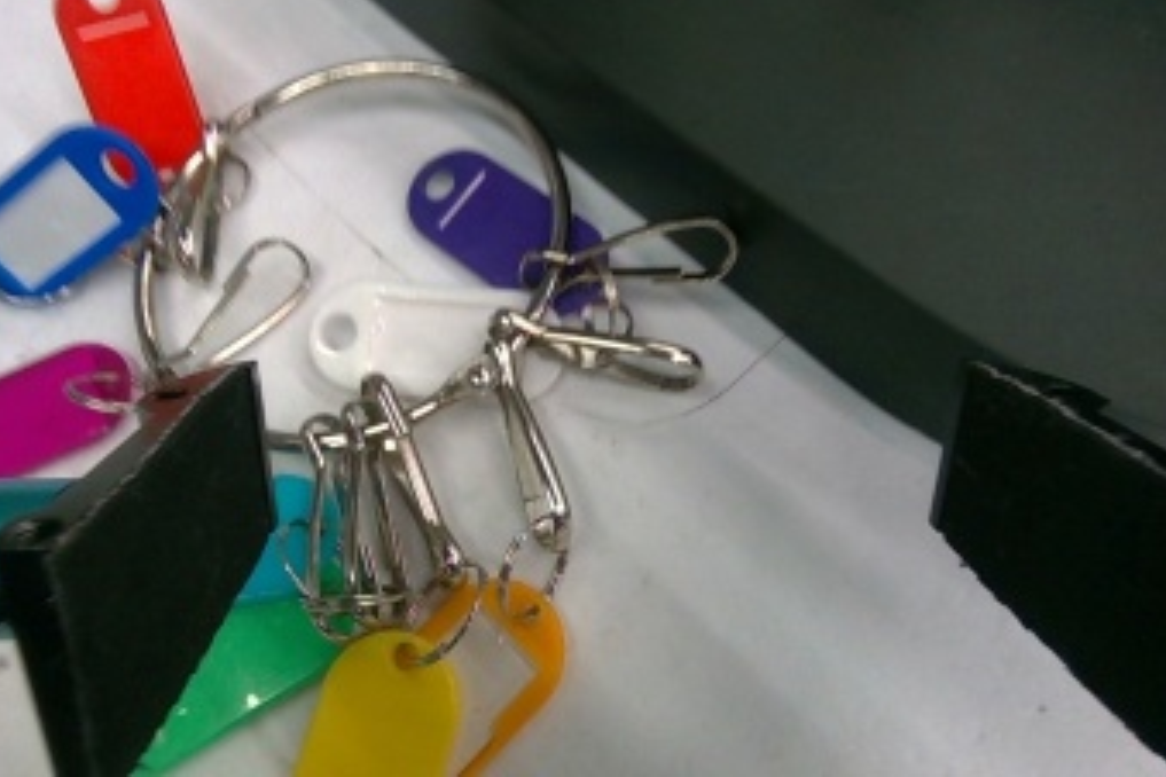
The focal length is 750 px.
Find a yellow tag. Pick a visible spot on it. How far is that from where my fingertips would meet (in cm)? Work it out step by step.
Where the fingertips would meet: at (581, 407), depth ≈ 11.2 cm
Yellow tag: at (386, 713), depth ≈ 11.2 cm
Ahead = object depth - fingertip depth = 11.2 - 11.2 = 0.0 cm
Right of the fingertips ≈ -2.9 cm
Down from the fingertips ≈ 4.6 cm
Total distance = √(ahead² + right² + down²) = √(0.0² + (-2.9)² + 4.6²) = 5.4 cm
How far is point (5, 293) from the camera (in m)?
0.151
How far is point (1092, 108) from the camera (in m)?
0.162
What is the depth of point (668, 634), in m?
0.122
